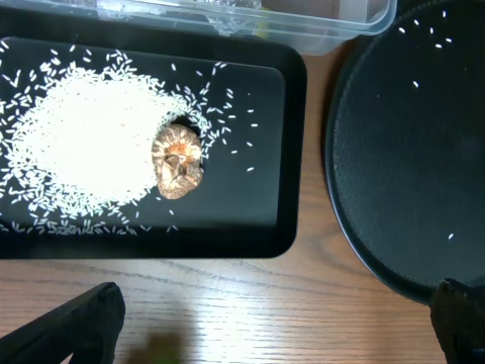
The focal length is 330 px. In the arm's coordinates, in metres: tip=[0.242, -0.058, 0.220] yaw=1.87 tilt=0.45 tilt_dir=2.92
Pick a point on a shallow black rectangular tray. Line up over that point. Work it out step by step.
Shallow black rectangular tray: at (236, 215)
Spot straight below the gripper: (223, 200)
Error right in the image ≈ 0.014 m
Error up in the image ≈ -0.016 m
Image right, in the arm's axes = (cos(yaw), sin(yaw)) = (cos(1.87), sin(1.87)) = (-0.295, 0.956)
Image up, in the arm's axes = (-sin(yaw), cos(yaw)) = (-0.956, -0.295)
Move = error right × image right + error up × image up = 0.014 × (-0.295, 0.956) + (-0.016) × (-0.956, -0.295) = (0.011, 0.018) m
Target = tip + move = (0.242, -0.058) + (0.011, 0.018) = (0.253, -0.040) m
Distance to move = √(0.011² + 0.018²) = 0.021 m
Lined up already (within 0.02 m)? 0.021 ≥ 0.02, so no
